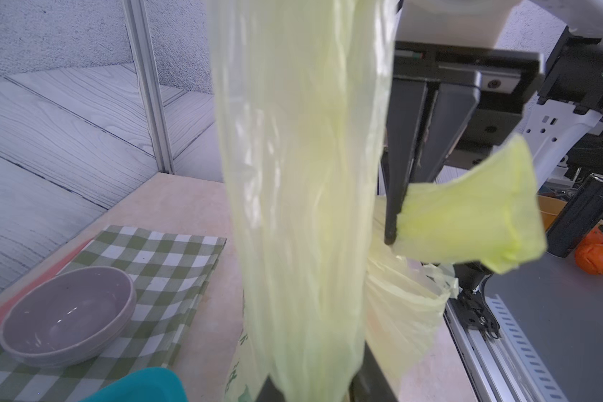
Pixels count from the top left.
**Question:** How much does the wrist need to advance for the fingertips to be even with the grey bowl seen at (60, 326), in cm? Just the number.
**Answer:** 13.5

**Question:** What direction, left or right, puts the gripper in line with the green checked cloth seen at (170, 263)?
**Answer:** left

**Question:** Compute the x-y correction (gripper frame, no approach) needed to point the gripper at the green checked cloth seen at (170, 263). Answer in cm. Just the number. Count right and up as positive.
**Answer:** [-25.3, -18.3]

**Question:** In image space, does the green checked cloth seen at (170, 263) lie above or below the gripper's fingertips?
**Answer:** above

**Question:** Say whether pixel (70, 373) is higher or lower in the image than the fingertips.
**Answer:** lower

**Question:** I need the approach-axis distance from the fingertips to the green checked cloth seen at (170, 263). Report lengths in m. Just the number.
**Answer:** 0.262

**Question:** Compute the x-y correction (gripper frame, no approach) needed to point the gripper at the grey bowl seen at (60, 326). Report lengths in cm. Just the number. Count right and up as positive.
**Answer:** [-31.3, -16.5]

